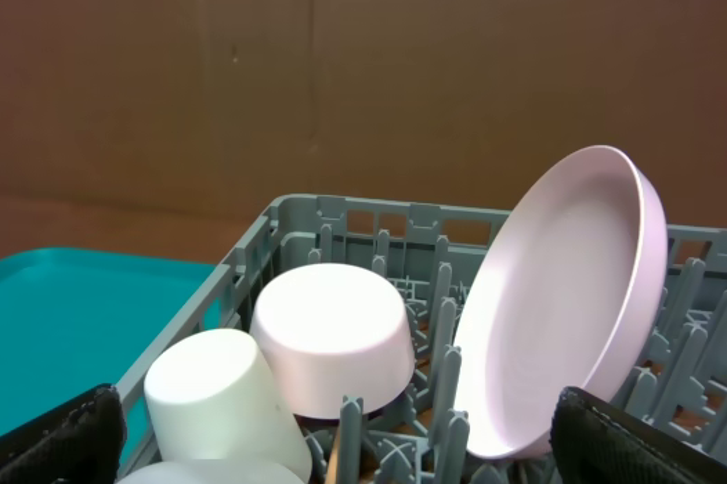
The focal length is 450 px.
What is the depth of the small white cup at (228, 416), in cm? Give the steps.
Physical span ≈ 6.0 cm
Endpoints: (159, 447), (279, 395)
Span in pixels = √((279 − 159)² + (447 − 395)²) = 131 px
Distance = focal length × physical span ÷ span in pixels = 450 × 6.0 ÷ 131 = 20.6 cm
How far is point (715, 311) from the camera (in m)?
0.421
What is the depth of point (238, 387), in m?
0.207
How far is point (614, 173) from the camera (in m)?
0.232
